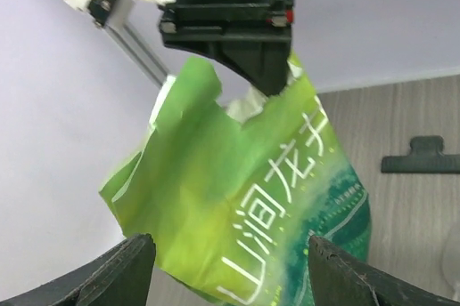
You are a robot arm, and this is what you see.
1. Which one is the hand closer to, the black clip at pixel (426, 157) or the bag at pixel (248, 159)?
bag
